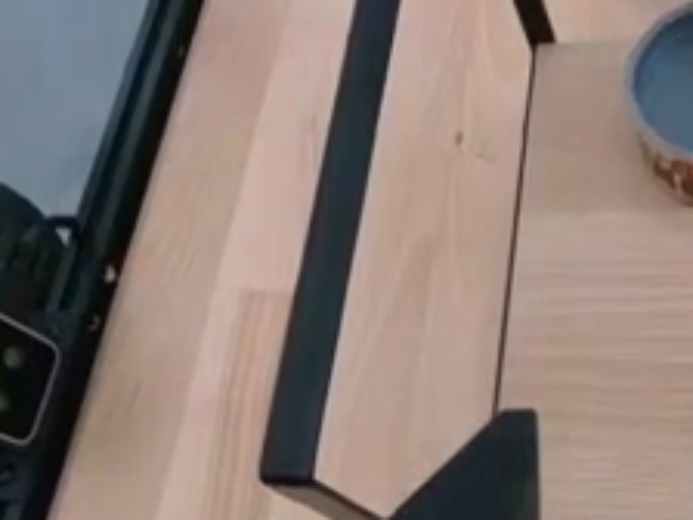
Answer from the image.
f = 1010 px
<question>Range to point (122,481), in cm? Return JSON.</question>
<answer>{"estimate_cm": 41.1}</answer>
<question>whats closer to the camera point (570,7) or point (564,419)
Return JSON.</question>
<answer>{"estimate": "point (564,419)"}</answer>
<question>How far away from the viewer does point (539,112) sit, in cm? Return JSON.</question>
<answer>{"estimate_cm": 36.5}</answer>
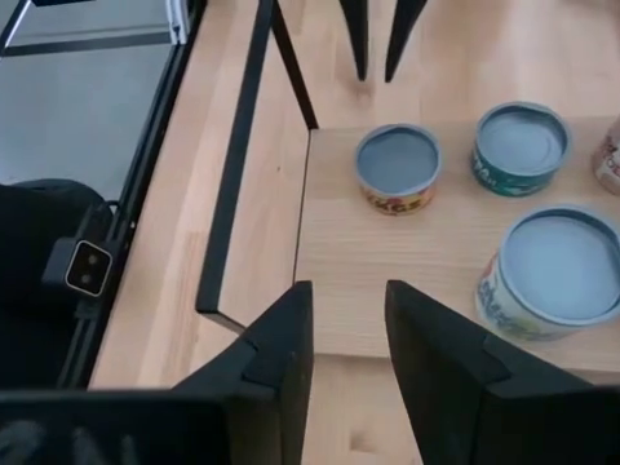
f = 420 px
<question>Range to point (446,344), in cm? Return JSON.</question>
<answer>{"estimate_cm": 7.1}</answer>
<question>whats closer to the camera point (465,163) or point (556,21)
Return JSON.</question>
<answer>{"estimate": "point (465,163)"}</answer>
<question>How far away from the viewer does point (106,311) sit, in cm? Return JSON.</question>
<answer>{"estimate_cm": 39.9}</answer>
